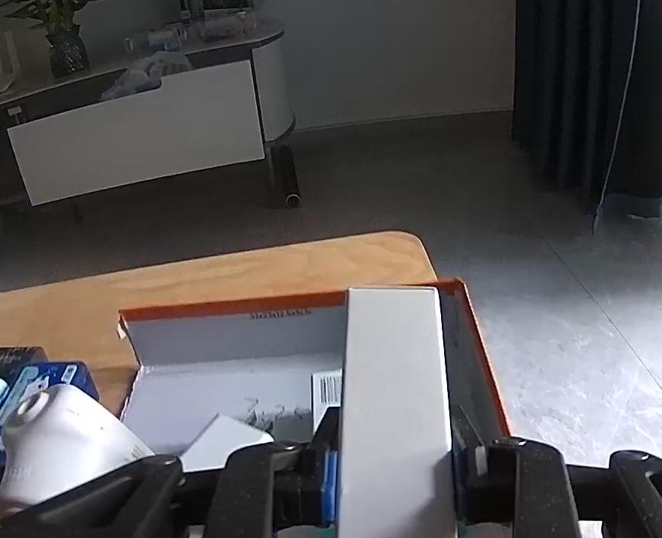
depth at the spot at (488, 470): 9.4 cm
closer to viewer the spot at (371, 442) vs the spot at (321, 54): the spot at (371, 442)
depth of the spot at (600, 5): 97.0 cm
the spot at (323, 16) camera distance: 144.8 cm
